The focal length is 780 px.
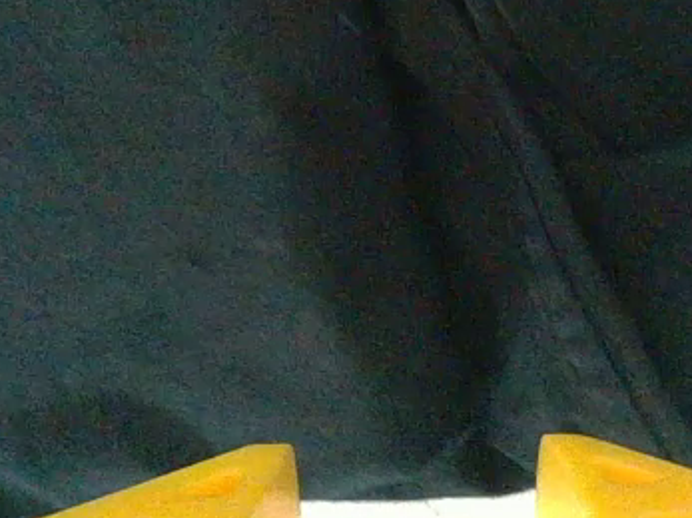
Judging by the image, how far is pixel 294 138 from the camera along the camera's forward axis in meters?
0.129

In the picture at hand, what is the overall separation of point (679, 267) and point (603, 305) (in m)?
0.014

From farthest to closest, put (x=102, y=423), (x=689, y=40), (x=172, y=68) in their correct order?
(x=102, y=423), (x=172, y=68), (x=689, y=40)

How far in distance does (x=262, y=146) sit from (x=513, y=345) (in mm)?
54

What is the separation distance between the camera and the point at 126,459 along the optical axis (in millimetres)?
164

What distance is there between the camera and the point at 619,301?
0.119 m

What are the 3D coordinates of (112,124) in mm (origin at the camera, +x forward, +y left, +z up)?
(139, 41, 24)

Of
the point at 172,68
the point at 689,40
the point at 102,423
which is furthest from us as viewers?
the point at 102,423

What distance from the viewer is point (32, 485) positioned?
174 mm

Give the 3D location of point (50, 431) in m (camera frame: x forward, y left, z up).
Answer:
(0.167, 0.060, -0.035)

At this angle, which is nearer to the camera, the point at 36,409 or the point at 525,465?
the point at 525,465

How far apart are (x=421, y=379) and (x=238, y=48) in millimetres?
64

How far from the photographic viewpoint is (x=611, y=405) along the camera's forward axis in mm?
122

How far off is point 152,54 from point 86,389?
0.069 meters

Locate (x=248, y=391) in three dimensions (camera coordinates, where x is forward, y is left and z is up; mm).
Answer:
(146, 17, -24)

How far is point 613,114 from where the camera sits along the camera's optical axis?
4.48 inches

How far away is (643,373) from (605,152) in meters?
0.034

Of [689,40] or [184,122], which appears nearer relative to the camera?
[689,40]

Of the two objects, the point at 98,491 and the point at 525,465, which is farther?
the point at 98,491

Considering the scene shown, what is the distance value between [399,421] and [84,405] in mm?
66

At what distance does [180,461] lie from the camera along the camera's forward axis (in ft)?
0.528

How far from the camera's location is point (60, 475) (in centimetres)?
17.0

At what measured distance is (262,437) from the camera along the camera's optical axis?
0.149 metres
